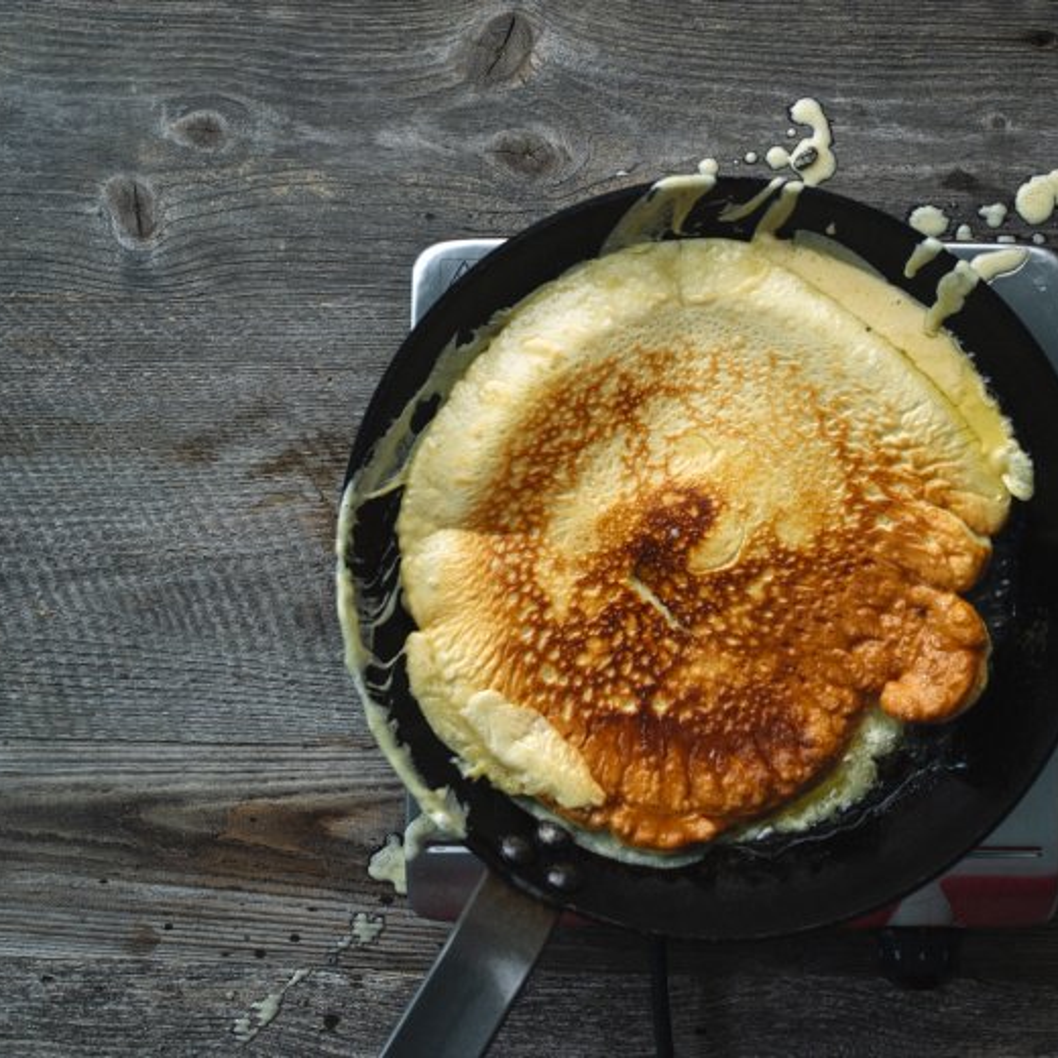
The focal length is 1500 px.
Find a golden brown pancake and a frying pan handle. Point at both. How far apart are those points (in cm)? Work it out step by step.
Golden brown pancake: at (698, 534), depth ~ 54.5 cm
Frying pan handle: at (475, 975), depth ~ 51.8 cm
Difference across the image ~ 17.1 cm
Depth difference = 54.5 - 51.8 = 2.7 cm
Distance = sqrt(difference across the image**2 + depth difference**2) = sqrt(17.1**2 + 2.7**2) = 17.3 cm
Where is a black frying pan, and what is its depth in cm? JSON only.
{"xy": [934, 759], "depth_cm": 56.1}
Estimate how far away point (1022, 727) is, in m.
0.55
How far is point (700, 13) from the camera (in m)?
0.67
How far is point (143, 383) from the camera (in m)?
0.67
